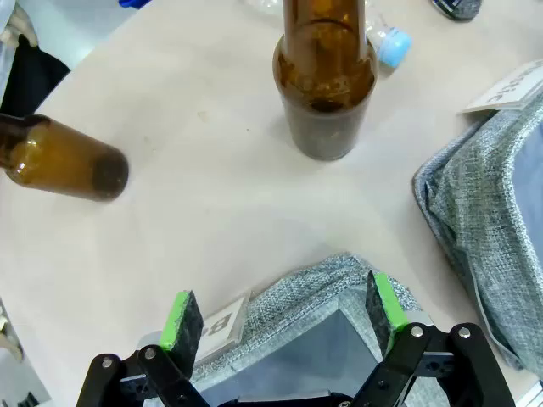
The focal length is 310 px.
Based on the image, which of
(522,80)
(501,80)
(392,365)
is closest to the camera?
(392,365)

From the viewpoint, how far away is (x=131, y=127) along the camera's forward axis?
27.5cm

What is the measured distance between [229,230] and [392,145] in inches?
5.98

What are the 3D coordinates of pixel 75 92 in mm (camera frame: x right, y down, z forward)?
(-233, -136, 294)

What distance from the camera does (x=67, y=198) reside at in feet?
0.913

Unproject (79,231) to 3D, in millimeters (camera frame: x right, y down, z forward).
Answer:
(-197, 24, 272)

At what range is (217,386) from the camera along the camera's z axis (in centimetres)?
23.1

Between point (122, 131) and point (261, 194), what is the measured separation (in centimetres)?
15.7

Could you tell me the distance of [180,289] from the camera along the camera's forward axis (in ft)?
0.822

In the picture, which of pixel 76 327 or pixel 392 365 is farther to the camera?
pixel 76 327

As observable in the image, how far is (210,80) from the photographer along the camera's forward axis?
26.8cm

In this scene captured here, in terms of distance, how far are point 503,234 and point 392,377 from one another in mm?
111

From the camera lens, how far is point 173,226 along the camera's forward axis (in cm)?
25.7

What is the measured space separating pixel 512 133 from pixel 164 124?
0.899 ft

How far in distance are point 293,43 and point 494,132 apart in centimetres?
13.4

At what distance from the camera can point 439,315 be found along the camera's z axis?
0.713 feet

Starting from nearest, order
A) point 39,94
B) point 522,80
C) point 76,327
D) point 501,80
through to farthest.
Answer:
point 522,80 < point 501,80 < point 76,327 < point 39,94

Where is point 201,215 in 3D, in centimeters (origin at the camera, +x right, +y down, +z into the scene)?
(-5.9, 0.6, 25.5)

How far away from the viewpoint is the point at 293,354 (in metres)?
0.226

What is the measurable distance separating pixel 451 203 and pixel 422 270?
0.067m

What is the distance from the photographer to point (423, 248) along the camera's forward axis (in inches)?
8.90

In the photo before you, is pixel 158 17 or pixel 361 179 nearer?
pixel 361 179

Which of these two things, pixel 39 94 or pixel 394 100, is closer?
pixel 394 100
